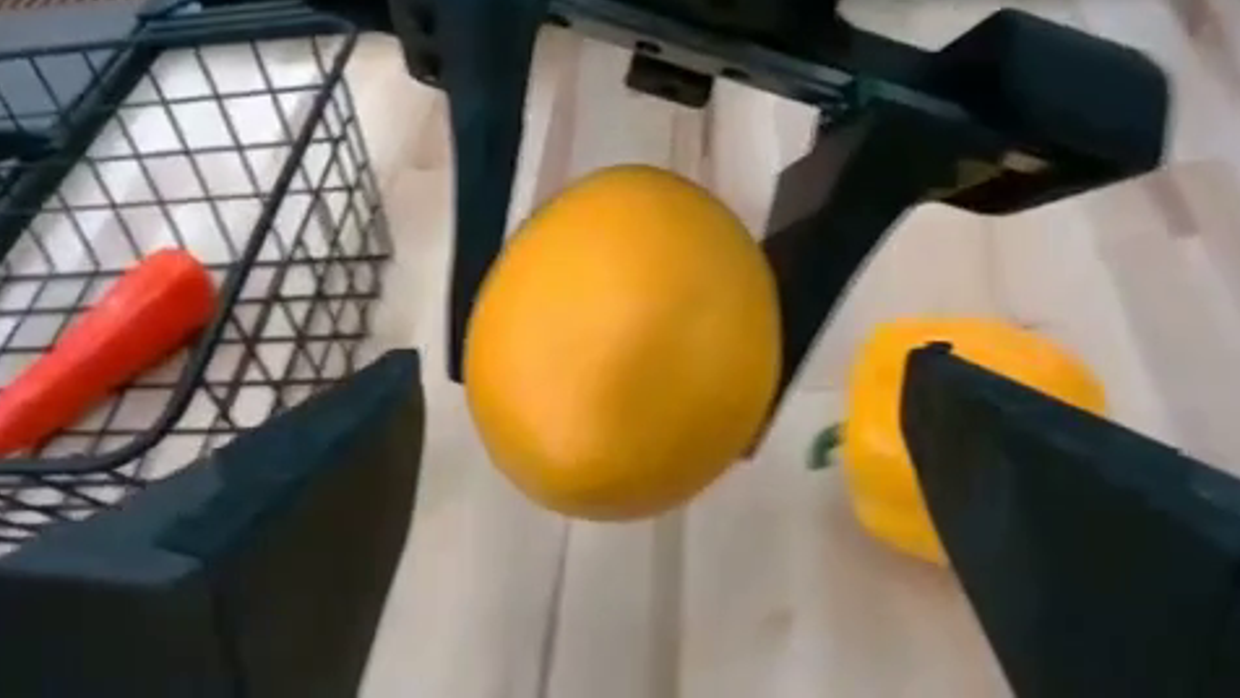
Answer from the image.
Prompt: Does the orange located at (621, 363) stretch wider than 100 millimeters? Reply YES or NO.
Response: NO.

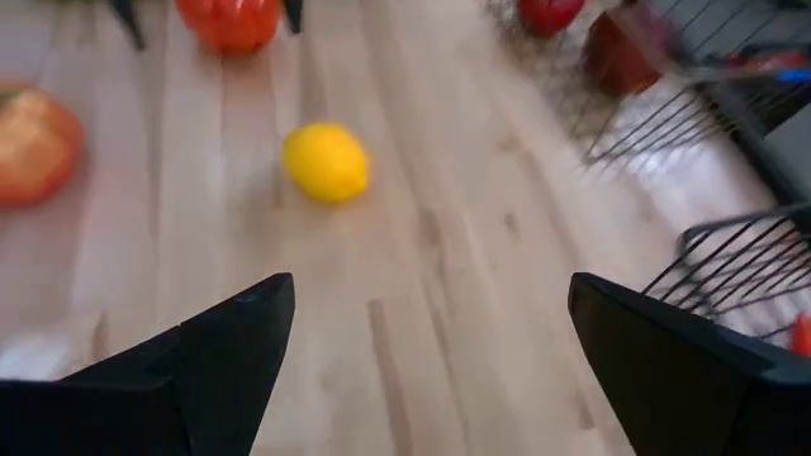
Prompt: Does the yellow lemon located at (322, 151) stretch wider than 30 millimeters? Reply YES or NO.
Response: YES.

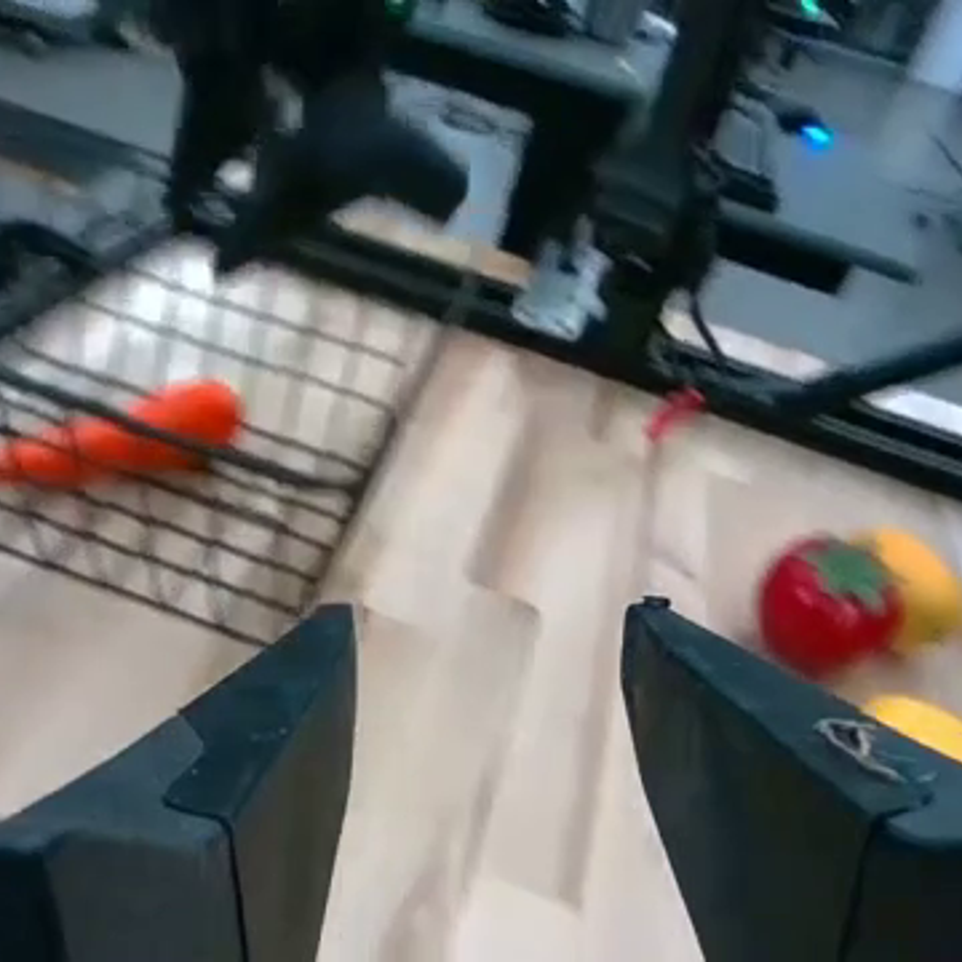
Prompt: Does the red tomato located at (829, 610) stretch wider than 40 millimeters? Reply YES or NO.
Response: YES.

